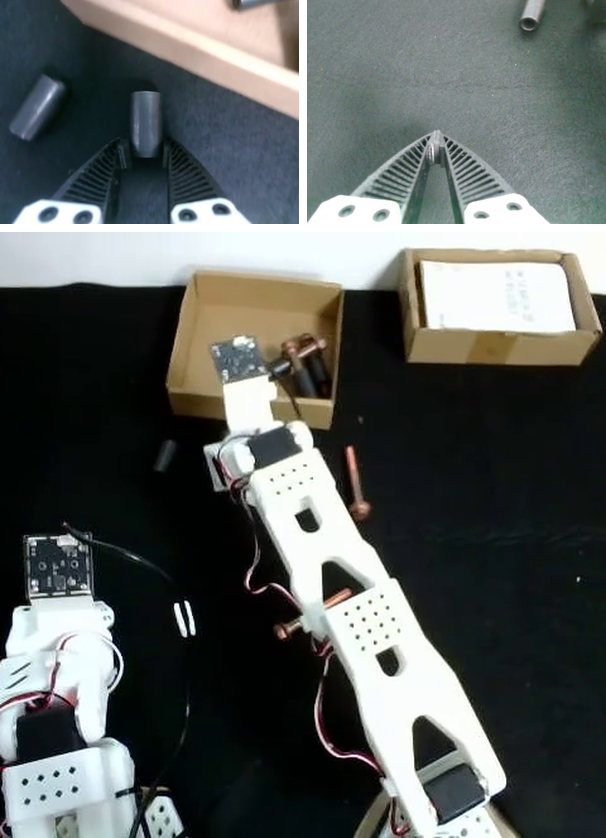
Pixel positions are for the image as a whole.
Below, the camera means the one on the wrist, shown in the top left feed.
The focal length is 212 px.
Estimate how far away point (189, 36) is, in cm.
9.8
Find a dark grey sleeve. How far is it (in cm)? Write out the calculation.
Pixel: (145, 122)
Opposite edges: (146, 91), (146, 158)
Size in pixels = 158 - 91 = 67 px
Real size ≈ 3.8 cm
Depth = focal length * real size / size in pixels = 212 * 3.8 / 67 = 12.0 cm
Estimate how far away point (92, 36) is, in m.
0.15
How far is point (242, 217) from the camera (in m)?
0.08
